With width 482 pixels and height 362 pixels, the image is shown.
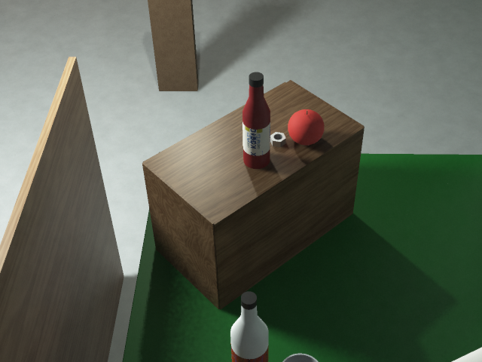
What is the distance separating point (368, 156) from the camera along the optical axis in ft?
6.691

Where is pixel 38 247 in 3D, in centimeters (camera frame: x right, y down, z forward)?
(-45.1, 14.8, 156.6)

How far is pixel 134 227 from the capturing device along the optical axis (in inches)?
105.51

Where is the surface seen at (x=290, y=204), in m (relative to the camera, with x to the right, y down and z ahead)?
(0.114, 0.053, 1.625)

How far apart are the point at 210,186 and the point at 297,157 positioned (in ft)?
0.708

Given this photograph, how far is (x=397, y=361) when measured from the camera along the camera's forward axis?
1558 mm

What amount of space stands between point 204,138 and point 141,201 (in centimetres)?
117.9

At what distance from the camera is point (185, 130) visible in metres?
3.085

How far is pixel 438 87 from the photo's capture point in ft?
10.717

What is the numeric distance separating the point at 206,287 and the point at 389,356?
0.444m

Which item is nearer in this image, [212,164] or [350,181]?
[212,164]

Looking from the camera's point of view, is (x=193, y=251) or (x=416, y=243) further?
(x=416, y=243)

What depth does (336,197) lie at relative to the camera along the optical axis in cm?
176.3

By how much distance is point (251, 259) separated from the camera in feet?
5.370

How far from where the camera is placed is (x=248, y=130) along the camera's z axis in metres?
1.503

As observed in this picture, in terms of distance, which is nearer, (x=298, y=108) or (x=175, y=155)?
(x=175, y=155)

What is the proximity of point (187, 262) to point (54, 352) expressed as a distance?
15.37 inches
